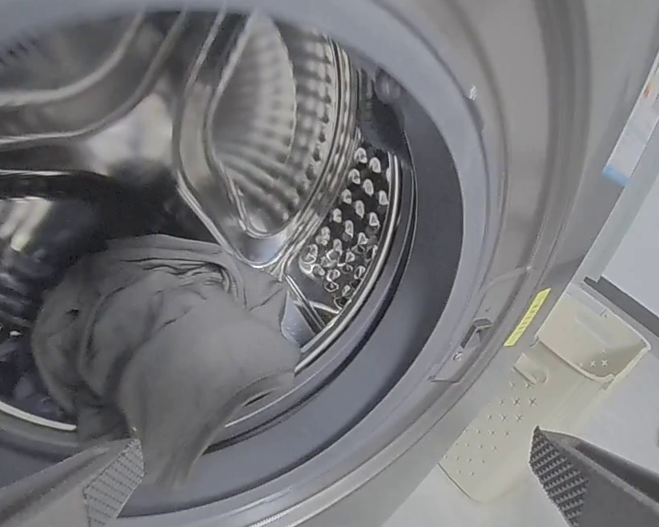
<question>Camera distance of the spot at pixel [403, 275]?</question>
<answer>26.6 cm</answer>
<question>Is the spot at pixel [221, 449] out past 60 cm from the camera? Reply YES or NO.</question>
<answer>NO</answer>
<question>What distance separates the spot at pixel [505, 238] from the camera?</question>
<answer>23.3 cm</answer>
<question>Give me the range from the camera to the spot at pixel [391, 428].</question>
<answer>30.1 cm</answer>
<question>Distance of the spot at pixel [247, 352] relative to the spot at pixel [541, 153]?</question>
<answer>22.9 cm</answer>
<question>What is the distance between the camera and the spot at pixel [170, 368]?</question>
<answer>26.2 cm</answer>
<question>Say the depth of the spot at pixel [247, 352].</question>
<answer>29.3 cm</answer>
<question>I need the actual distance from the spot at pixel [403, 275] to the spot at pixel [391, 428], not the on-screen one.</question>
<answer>12.2 cm</answer>
